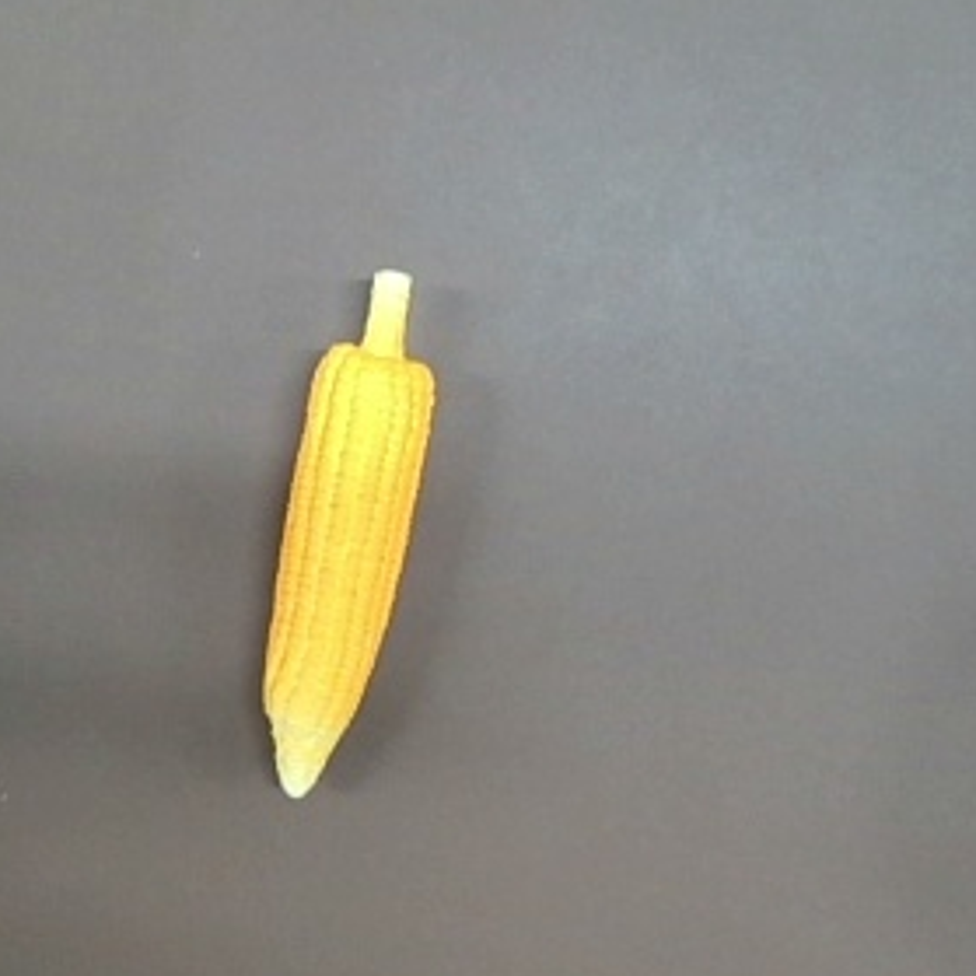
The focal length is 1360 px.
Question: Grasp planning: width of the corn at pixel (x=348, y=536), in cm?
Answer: 4.8 cm

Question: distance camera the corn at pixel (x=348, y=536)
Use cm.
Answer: 51.2 cm

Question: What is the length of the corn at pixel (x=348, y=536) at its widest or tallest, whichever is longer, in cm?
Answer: 21.1 cm

